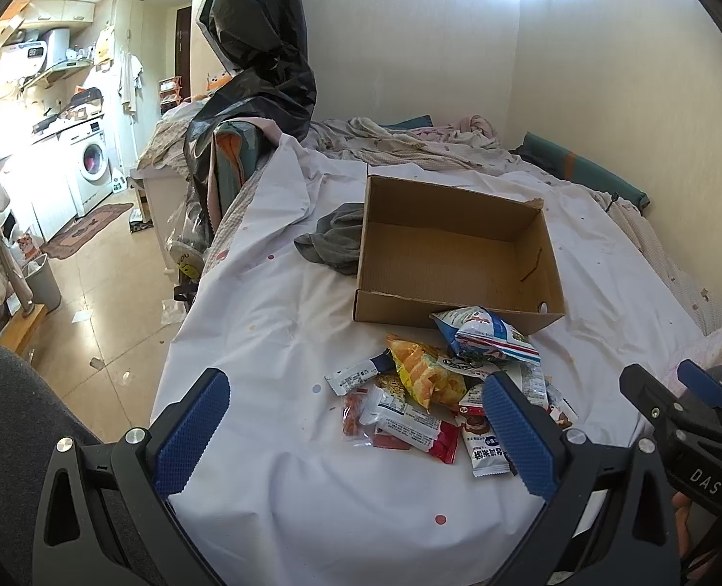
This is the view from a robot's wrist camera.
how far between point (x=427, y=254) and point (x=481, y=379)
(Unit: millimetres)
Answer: Around 240 mm.
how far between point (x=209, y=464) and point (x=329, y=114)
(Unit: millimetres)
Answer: Around 1822 mm.
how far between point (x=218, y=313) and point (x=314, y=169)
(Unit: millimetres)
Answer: Around 490 mm.
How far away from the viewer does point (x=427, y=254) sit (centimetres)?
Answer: I'd estimate 46.0 cm.
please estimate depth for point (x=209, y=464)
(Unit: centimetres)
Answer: 20.3 cm from the camera.
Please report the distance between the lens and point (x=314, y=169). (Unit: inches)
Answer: Close to 28.3 in.
